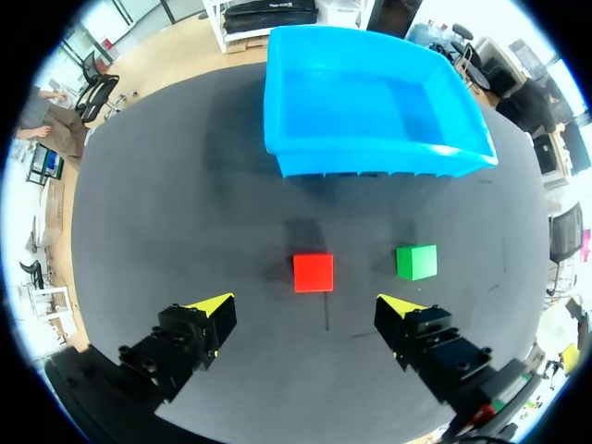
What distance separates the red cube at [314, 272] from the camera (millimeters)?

145 mm, roughly.

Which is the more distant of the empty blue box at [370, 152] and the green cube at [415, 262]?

The green cube is farther.

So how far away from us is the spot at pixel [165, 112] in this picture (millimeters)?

Its depth is about 183 mm.

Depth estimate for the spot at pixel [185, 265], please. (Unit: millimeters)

Somewhere near 166 mm.

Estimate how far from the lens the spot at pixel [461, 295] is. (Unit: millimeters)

I'd say 174 mm.

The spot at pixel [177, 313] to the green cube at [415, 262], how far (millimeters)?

The distance is about 172 mm.

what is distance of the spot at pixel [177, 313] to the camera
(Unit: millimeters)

That's 65 mm.

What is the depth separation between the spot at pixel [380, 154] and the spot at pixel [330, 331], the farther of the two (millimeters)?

My estimate is 39 mm.

